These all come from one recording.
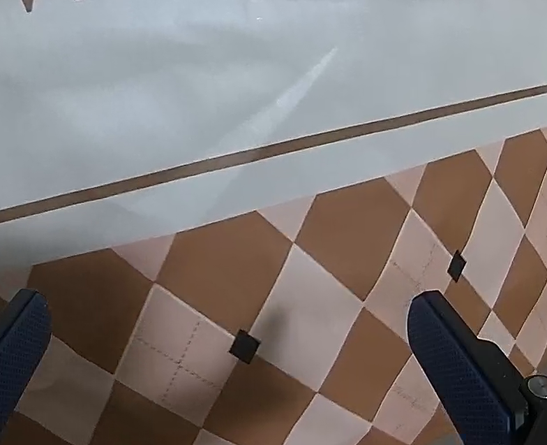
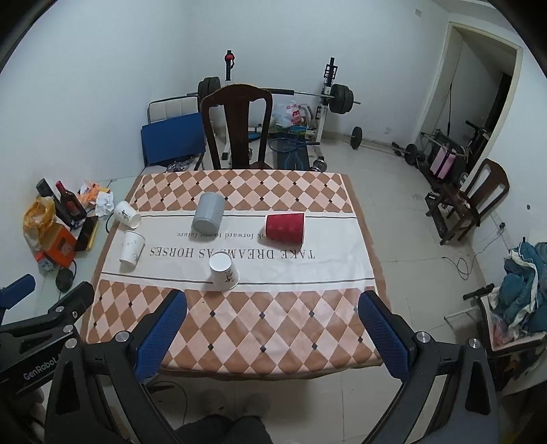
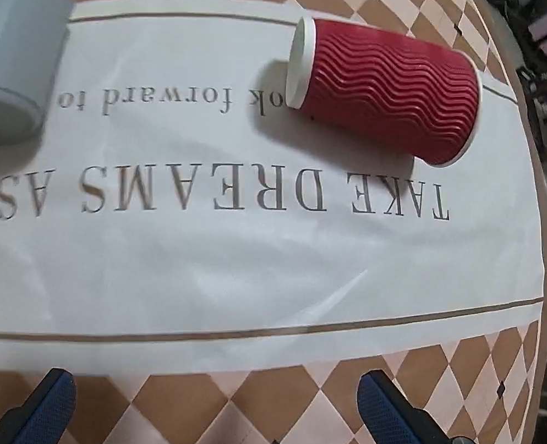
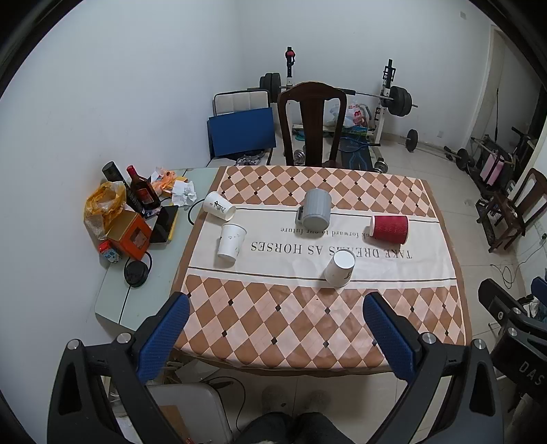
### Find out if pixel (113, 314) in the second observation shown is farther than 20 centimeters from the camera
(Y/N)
Y

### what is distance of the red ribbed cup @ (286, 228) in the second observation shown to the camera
50.3 centimeters

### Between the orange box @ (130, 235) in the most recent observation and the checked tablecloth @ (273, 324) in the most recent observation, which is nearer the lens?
The checked tablecloth

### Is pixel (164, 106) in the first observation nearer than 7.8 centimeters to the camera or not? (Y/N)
N

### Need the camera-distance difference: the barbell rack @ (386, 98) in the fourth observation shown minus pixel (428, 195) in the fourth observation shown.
86.4 centimeters

